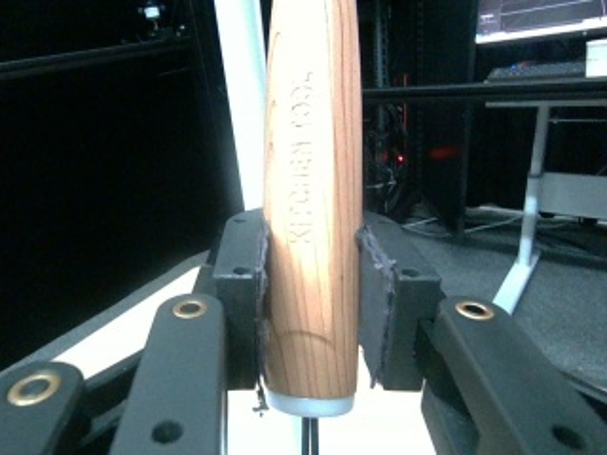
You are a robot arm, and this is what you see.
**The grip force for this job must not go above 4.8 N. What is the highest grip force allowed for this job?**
The highest grip force allowed is 4.8 N.

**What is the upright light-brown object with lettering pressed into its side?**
A kitchen tool's handle

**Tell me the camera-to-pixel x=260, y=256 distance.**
It's about 8 centimetres away.

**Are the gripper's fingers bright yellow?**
No, they are dark.

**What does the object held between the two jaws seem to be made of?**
It seems to be made of wood.

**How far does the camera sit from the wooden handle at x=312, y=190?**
The wooden handle at x=312, y=190 sits about 9 centimetres away.

